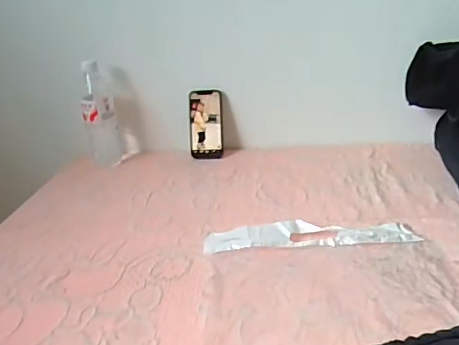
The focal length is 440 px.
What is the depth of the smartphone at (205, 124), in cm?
97.4
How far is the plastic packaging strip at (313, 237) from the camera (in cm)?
64.7
